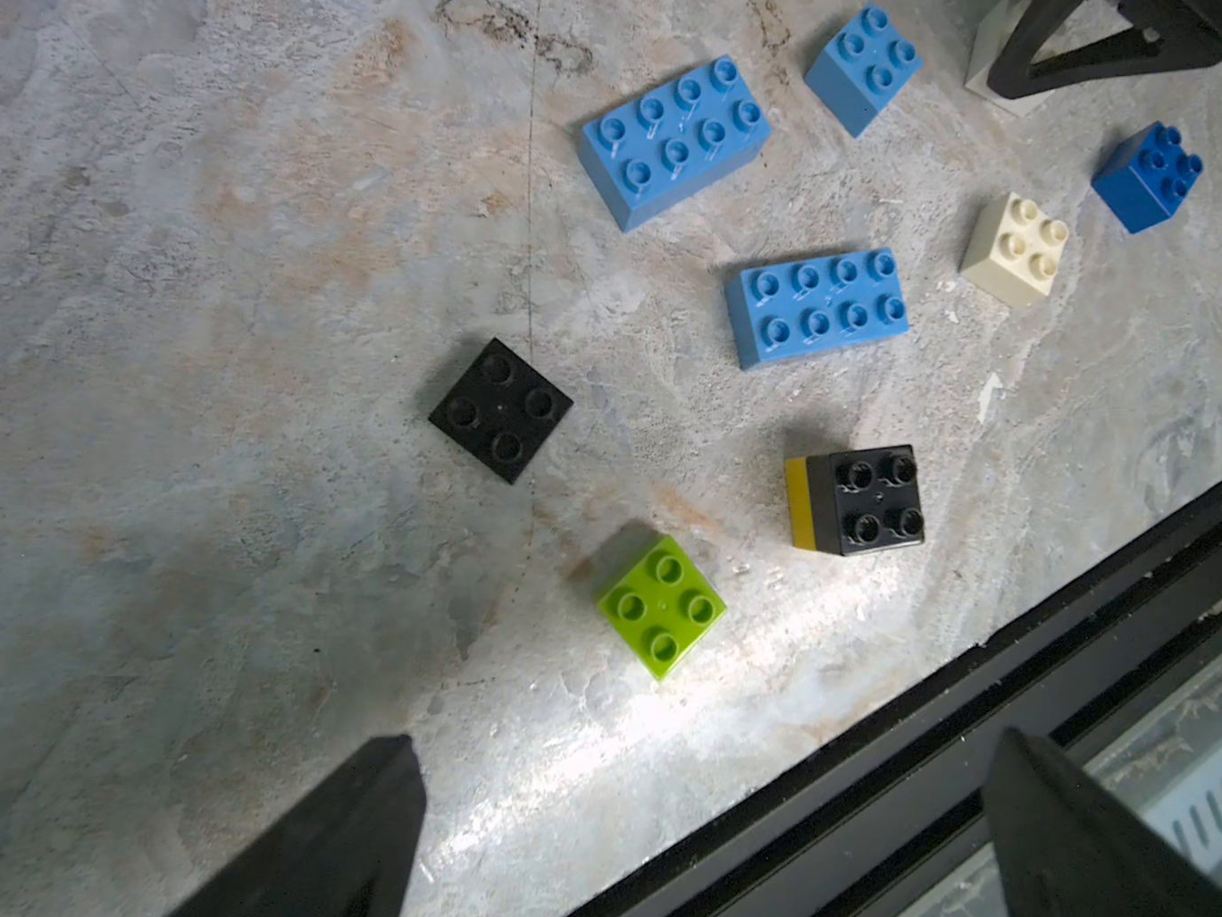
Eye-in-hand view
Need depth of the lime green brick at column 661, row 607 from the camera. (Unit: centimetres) approx. 19.4 centimetres
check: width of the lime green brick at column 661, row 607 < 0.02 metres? no
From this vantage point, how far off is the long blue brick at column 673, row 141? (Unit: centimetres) approx. 20.8 centimetres
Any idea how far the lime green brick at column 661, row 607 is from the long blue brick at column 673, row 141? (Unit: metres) approx. 0.147 metres
